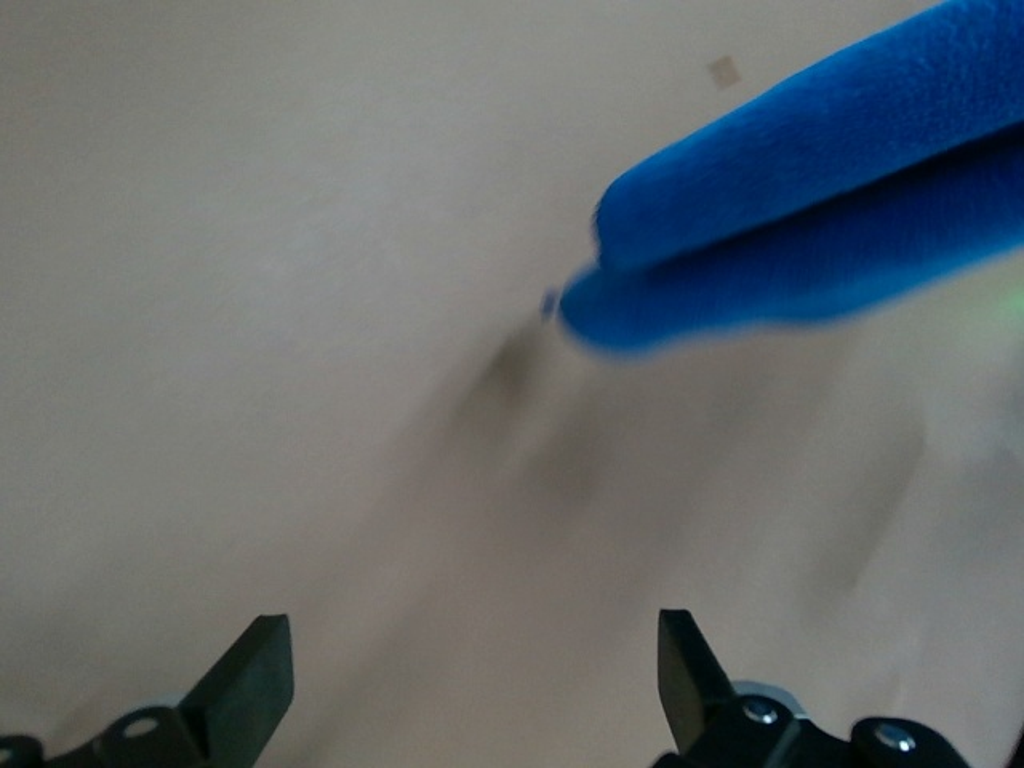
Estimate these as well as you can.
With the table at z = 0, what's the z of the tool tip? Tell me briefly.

The tips are 0.24 m up.

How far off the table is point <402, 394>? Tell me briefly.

Its height is 0.00 m.

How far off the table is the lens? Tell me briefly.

It's 0.39 m up.

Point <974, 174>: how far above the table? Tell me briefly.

It's 0.29 m up.

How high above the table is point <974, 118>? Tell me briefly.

Its height is 0.30 m.

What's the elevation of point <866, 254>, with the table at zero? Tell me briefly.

Its height is 0.26 m.

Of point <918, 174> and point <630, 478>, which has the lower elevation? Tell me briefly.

It's point <630, 478>.

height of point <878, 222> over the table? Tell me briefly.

Its height is 0.27 m.

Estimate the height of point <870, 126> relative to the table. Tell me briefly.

It's 0.28 m up.

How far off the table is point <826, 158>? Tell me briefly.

Its height is 0.27 m.

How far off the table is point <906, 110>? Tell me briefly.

Its height is 0.29 m.

